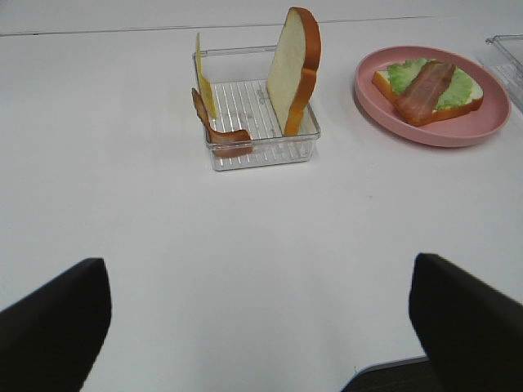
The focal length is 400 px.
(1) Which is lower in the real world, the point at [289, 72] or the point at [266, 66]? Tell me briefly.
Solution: The one that's lower is the point at [266, 66].
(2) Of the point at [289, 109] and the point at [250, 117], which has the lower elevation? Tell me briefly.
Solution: The one that's lower is the point at [250, 117].
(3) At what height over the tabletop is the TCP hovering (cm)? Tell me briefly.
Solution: The fingertips are 24.9 centimeters off the tabletop.
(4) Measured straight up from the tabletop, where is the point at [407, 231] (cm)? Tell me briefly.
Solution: Relative to the tabletop, the height of the point at [407, 231] is 0.0 centimeters.
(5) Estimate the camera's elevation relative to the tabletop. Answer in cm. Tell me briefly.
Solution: The camera is 36.1 centimeters above the tabletop.
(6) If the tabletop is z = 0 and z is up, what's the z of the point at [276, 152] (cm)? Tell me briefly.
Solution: The point at [276, 152] is 2.3 centimeters above the tabletop.
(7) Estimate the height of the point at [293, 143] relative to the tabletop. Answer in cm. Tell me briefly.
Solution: Relative to the tabletop, the height of the point at [293, 143] is 3.3 centimeters.
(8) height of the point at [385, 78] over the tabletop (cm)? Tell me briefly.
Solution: Measured up from the tabletop, the point at [385, 78] is at 2.6 centimeters.
